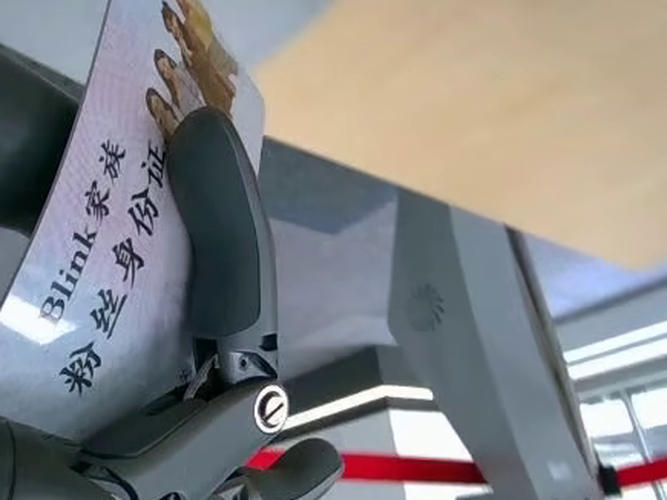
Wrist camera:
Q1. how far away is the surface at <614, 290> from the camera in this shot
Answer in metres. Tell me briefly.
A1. That's 3.144 m.

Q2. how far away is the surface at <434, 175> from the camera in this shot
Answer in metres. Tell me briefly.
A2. About 0.380 m from the camera.

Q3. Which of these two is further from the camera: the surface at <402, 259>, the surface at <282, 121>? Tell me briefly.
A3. The surface at <402, 259> is more distant.

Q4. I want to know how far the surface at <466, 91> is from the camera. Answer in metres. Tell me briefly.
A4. Maybe 0.317 m.

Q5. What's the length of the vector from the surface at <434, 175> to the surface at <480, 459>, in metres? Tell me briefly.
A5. It comes to 0.915 m.

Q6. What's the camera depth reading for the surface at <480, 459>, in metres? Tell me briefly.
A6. Maybe 1.177 m.

